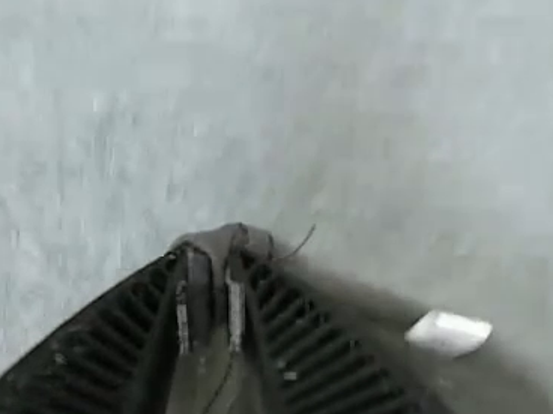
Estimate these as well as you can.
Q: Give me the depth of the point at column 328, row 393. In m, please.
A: 0.09 m
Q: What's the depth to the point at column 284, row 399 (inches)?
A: 4 in
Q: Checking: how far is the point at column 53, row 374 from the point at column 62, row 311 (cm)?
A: 18 cm
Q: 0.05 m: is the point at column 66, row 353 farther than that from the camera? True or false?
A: true
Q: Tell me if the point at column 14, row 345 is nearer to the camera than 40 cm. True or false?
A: true
